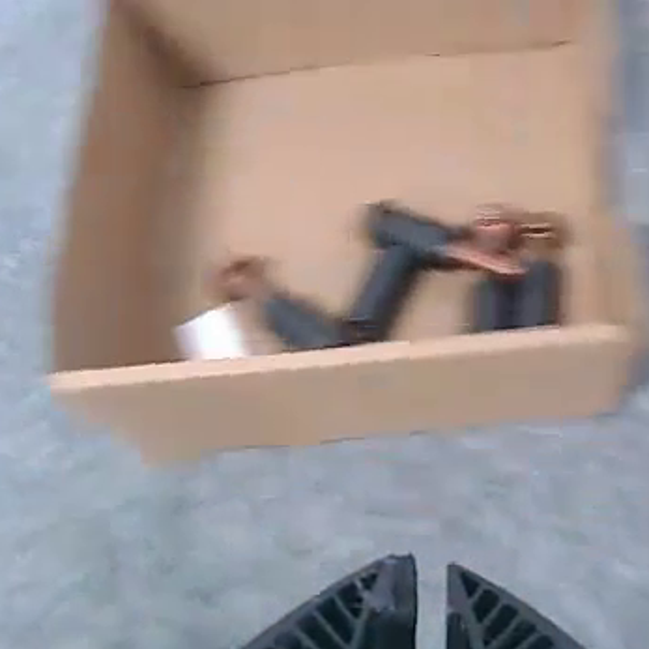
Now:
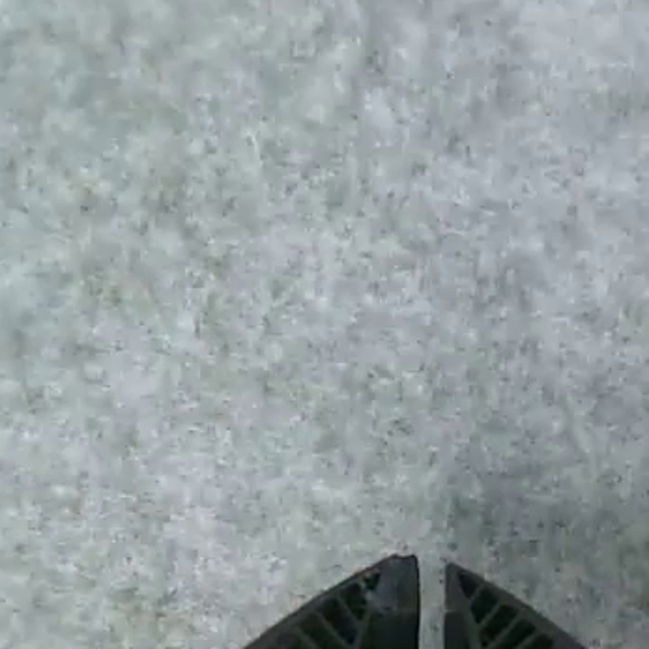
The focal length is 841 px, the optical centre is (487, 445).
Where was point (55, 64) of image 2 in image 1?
out of view
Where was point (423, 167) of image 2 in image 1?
out of view
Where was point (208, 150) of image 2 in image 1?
out of view
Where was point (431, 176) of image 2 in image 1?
out of view
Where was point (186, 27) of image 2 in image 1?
out of view
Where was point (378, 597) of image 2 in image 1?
on the gripper
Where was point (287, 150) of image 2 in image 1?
out of view
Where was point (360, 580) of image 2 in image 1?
on the gripper
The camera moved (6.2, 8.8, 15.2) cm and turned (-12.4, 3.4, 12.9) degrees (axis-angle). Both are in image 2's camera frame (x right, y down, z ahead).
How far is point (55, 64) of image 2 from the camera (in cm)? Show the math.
Same point in image 1: out of view, so can't triangulate
Depth ≈ 15.4 cm
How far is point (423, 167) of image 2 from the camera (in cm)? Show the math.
Same point in image 1: out of view, so can't triangulate
Depth ≈ 14.8 cm
